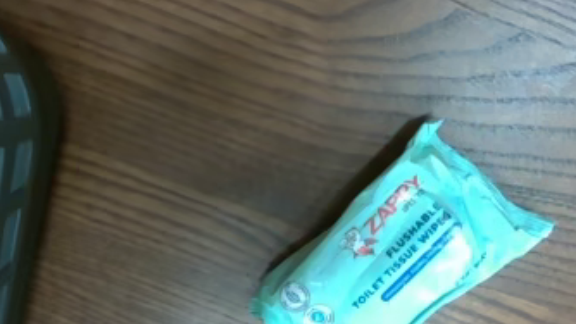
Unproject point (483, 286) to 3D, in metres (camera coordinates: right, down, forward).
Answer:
(0.100, 0.063, 0.273)

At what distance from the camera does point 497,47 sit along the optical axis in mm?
255

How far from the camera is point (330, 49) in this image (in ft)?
0.872

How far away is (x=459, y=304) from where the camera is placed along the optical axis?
27.6cm

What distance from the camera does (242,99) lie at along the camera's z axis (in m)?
0.275

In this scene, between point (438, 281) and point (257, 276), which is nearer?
point (438, 281)

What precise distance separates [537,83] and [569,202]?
0.060 m

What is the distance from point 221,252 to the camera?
28.9cm

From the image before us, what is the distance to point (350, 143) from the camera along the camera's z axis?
271mm

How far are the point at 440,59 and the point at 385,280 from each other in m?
0.105

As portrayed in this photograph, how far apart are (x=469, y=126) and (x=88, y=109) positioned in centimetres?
18.6

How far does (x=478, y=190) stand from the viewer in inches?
9.70

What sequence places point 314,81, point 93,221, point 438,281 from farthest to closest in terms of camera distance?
point 93,221 → point 314,81 → point 438,281

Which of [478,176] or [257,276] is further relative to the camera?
[257,276]

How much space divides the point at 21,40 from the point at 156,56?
6.6 cm

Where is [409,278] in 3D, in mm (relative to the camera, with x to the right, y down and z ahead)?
(56, 53, 249)

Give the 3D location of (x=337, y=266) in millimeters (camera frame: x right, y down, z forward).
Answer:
(23, 48, 254)

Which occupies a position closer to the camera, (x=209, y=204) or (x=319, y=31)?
(x=319, y=31)

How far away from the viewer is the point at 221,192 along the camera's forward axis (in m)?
0.284

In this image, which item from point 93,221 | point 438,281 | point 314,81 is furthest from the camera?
point 93,221

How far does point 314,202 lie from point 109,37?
12.6cm

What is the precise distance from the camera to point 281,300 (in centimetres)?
26.1

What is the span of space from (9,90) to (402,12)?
0.167 meters
